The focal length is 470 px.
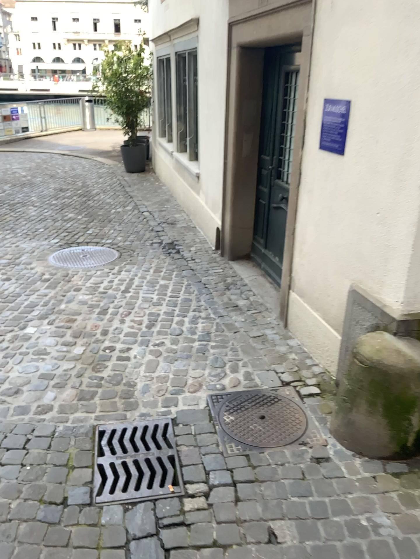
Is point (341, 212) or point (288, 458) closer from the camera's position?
point (288, 458)

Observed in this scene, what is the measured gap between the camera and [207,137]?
4965 millimetres

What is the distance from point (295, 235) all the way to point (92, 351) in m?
1.55

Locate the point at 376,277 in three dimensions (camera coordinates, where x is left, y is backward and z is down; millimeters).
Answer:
(-815, -2291, 19)

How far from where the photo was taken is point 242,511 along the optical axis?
1891mm

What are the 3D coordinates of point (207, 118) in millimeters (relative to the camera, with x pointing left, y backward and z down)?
(14, -4906, -1626)

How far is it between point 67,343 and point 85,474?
4.07 ft

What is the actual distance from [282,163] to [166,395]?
7.34 ft

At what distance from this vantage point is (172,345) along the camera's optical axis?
10.6 feet

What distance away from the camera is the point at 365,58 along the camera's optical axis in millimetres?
2242

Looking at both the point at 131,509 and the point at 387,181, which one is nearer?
the point at 131,509

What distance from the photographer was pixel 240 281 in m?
4.33

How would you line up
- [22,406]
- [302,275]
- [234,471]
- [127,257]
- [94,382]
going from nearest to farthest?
[234,471]
[22,406]
[94,382]
[302,275]
[127,257]

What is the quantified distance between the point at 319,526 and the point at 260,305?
7.09 ft

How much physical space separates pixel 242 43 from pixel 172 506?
3.48 meters

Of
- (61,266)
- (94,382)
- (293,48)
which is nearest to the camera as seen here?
(94,382)

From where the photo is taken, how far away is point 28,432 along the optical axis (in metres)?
2.32

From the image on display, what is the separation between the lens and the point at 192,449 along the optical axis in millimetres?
2264

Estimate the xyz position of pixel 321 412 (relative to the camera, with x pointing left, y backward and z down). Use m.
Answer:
(-0.60, -2.52, 0.75)

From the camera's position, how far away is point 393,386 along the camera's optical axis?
2.07m

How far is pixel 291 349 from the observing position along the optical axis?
3182 mm

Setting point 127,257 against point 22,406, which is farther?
point 127,257

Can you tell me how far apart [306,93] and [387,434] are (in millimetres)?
1866
